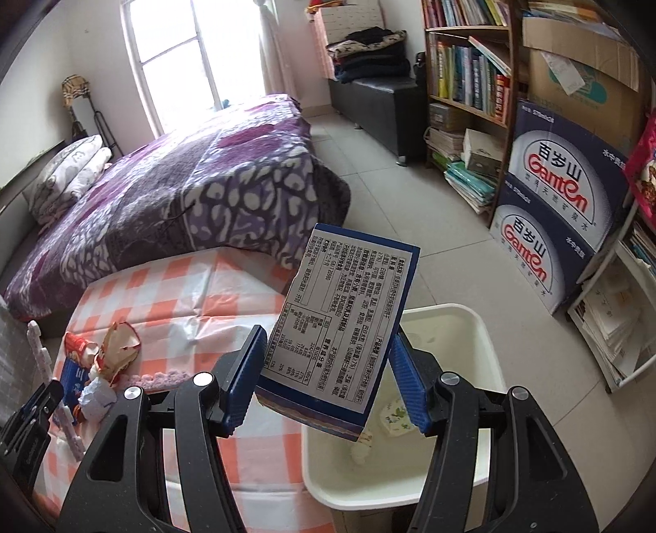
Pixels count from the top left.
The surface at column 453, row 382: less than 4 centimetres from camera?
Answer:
No
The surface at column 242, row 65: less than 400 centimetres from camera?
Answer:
Yes
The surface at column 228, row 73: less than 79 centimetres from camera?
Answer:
No
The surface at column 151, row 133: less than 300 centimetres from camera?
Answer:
Yes
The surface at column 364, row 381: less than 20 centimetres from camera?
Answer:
Yes
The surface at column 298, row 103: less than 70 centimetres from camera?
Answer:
No
